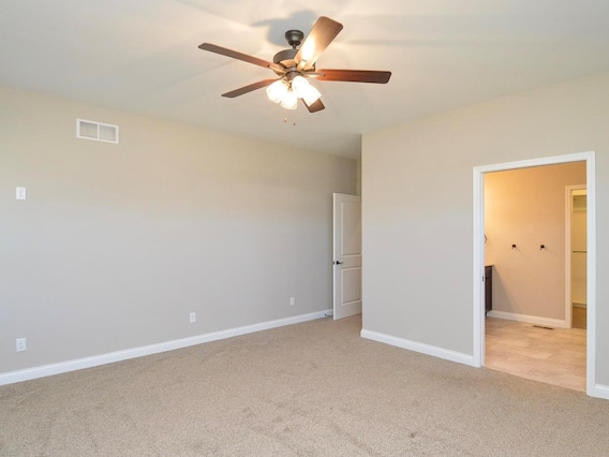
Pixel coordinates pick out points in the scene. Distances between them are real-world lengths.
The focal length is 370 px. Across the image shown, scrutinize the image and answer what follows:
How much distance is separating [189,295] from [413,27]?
3.59 meters

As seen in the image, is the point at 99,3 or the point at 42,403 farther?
the point at 42,403

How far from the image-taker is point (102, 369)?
11.9 ft

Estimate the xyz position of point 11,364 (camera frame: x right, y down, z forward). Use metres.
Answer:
(-2.63, 1.22, 3.31)

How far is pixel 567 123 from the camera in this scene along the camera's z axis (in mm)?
3221

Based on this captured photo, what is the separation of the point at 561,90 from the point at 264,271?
12.6ft

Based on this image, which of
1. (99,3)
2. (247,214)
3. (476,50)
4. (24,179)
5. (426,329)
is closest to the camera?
(99,3)

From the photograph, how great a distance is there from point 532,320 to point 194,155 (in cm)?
530

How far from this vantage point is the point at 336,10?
217 centimetres

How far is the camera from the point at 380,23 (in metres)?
2.29

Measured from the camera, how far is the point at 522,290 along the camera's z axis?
566 cm

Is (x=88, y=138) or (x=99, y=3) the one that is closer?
(x=99, y=3)

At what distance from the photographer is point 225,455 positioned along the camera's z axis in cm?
225

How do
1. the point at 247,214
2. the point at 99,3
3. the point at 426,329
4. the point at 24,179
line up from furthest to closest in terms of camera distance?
the point at 247,214 → the point at 426,329 → the point at 24,179 → the point at 99,3

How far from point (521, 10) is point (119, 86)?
3.09 meters

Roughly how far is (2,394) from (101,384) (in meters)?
0.74

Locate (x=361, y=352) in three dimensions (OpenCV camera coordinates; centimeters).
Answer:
(64, 139, 417)

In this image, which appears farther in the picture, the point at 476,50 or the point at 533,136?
the point at 533,136

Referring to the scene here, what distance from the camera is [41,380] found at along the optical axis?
11.0 ft

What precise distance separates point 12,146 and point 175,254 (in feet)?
6.03

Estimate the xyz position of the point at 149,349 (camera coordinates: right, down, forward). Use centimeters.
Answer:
(-171, 133, 409)

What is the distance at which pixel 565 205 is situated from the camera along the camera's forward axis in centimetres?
533

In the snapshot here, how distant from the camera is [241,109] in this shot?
3869 millimetres
